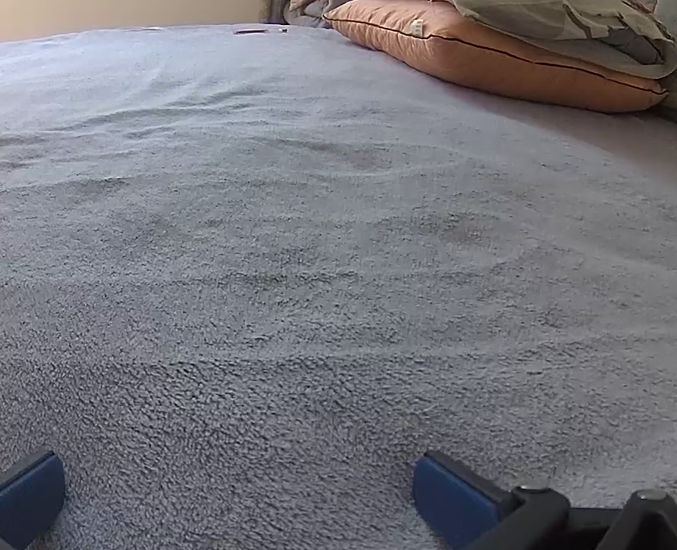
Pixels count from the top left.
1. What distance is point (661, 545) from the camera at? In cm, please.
7.1cm.
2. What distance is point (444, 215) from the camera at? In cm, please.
30.4cm.
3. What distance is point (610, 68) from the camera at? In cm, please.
67.1cm.
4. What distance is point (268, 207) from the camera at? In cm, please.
29.2cm.
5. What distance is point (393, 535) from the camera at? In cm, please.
12.5cm.
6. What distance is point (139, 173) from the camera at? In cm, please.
32.0cm.
